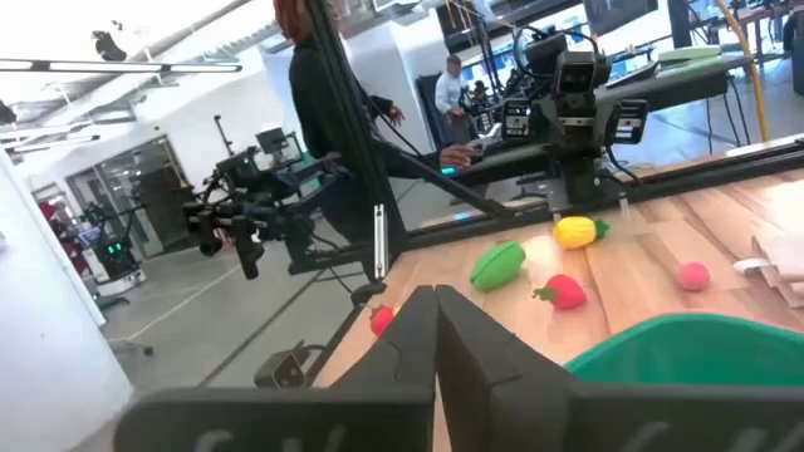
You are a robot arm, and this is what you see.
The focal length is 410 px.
- After the wrist spins the camera half a turn around its viewing axis, where would the red toy strawberry at (562, 293) be relative to the pink ball: right or left?
- Right
- If you number the objects in this photo along a horizontal line so that the red toy strawberry at (562, 293) gets a larger number than the pink ball, do you start counting from the left or right?
- Right
